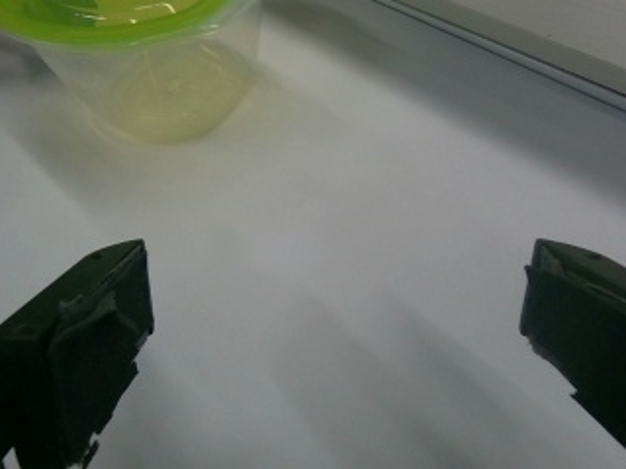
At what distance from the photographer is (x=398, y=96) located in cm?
18.8

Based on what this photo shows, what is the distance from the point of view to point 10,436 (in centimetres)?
5.9

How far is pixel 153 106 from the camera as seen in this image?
0.195 metres

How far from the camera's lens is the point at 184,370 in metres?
0.133

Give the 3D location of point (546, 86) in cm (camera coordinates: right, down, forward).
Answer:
(10.0, -6.3, 18.4)

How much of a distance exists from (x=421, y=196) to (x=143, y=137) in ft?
0.400

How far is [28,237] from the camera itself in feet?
0.533

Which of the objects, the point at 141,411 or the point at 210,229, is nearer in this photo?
the point at 141,411

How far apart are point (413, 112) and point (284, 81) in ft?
0.203

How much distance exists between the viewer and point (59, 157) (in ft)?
0.602

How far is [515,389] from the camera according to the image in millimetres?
124

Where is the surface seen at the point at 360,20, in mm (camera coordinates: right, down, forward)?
(25, -110, 219)

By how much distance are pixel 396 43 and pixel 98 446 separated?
0.671 feet

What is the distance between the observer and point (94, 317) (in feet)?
0.225

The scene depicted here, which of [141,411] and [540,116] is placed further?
[540,116]

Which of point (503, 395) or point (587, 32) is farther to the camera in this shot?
point (587, 32)

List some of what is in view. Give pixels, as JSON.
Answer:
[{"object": "container", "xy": [149, 67]}]
